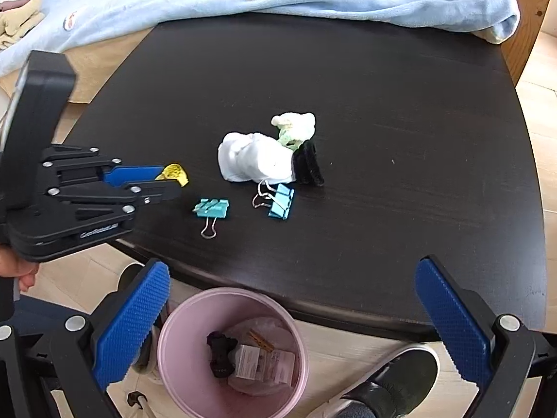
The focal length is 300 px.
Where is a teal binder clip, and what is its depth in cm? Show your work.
Position in the image: (210, 207)
Edge pixels: (208, 239), (211, 198)
Apparent size = √((211 − 208)² + (239 − 198)²) = 41 px
True size ≈ 3.5 cm
Distance = focal length × true size ÷ apparent size = 300 × 3.5 ÷ 41 = 25.6 cm
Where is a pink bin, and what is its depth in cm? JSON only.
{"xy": [208, 398], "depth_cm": 35.9}
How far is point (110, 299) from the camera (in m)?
0.08
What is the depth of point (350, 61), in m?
0.33
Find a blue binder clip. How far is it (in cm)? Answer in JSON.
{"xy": [283, 194], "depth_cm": 24.2}
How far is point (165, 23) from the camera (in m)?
0.48
